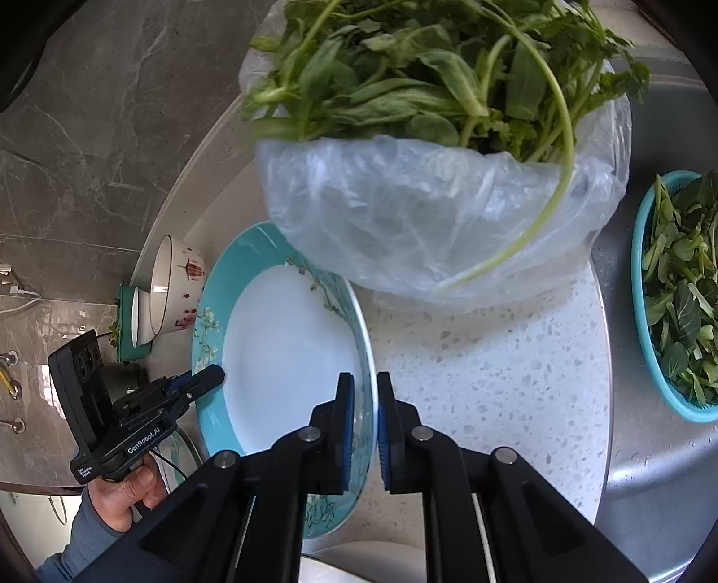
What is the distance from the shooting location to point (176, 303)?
8.79 inches

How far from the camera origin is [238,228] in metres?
0.258

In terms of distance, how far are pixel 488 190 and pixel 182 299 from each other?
0.264 m

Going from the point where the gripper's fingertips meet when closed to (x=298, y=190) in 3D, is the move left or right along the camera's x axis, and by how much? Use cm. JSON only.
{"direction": "left", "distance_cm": 2.1}

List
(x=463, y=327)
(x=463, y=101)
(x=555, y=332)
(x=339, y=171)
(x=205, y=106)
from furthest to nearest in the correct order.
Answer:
(x=205, y=106) > (x=463, y=327) > (x=555, y=332) > (x=339, y=171) > (x=463, y=101)

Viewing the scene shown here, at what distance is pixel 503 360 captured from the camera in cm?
11.0

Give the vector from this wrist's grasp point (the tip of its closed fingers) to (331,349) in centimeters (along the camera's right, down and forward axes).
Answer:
(-1.6, -1.5, 2.5)

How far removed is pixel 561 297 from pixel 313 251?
106 mm

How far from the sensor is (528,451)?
3.81 inches

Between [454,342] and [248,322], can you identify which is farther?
[248,322]

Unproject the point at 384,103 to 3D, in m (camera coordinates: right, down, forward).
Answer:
(0.007, -0.059, 0.061)

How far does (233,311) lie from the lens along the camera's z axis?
0.207 meters

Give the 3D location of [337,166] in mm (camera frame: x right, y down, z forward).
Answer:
(-6, -44, 75)

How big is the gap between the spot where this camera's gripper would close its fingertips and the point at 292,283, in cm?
8.3

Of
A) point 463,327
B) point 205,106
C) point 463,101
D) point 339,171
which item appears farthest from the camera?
point 205,106

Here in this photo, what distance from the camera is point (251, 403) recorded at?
0.626 feet

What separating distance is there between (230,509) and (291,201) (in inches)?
3.74

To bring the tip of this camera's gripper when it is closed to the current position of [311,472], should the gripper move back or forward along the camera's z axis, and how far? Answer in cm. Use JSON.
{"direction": "back", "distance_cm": 6.2}

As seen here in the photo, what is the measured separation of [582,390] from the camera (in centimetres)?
8.6

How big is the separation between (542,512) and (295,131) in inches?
5.31

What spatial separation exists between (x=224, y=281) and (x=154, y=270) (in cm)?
17.5

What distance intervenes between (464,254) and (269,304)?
0.144m

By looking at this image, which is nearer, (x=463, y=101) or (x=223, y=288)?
(x=463, y=101)

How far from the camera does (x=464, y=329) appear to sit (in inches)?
4.79

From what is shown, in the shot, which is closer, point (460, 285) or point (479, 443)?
point (460, 285)

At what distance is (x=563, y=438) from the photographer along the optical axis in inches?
3.45

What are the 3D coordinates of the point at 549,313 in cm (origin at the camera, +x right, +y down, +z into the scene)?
(8.4, 0.1, 10.0)
